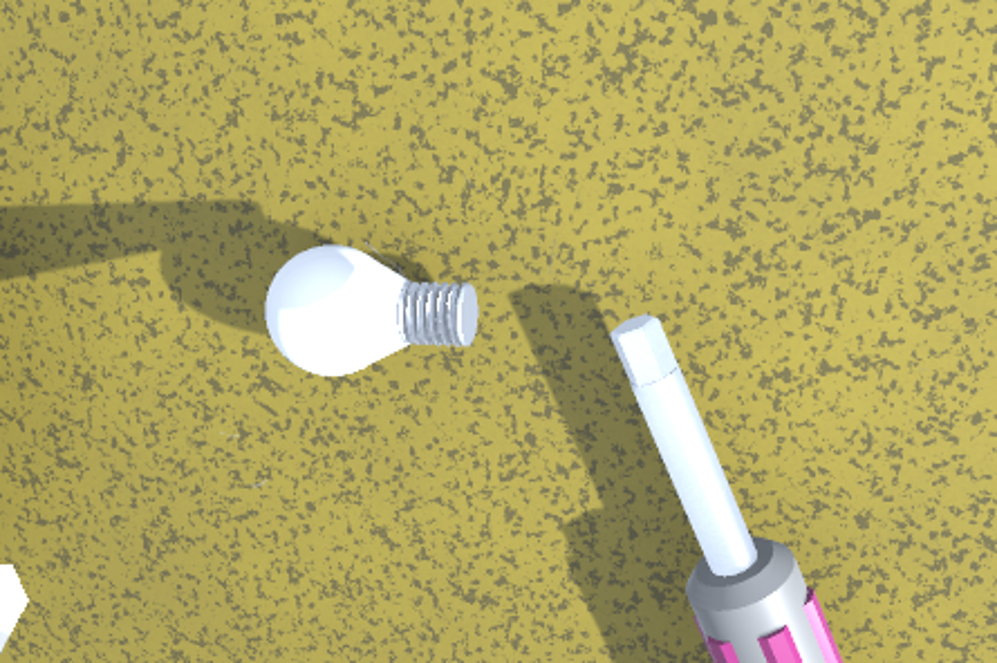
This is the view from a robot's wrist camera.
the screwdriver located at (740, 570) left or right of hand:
right
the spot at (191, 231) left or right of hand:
left
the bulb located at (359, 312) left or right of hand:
left
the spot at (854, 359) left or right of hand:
right
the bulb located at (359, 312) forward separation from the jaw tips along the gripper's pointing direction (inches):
3
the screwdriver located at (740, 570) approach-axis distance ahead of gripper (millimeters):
62
